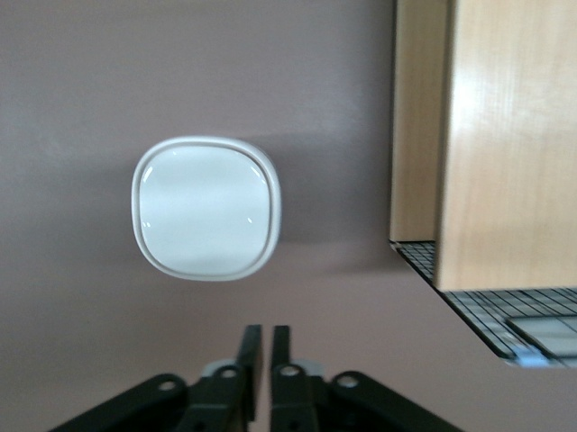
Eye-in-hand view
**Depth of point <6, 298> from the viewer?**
46.8 cm.

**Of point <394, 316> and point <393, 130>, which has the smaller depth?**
Point <393, 130>.

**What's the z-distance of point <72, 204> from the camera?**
44.2 cm.

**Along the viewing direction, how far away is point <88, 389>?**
50.0 cm.

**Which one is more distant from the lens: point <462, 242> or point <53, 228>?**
Point <53, 228>.

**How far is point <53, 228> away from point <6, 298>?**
12.6 cm.

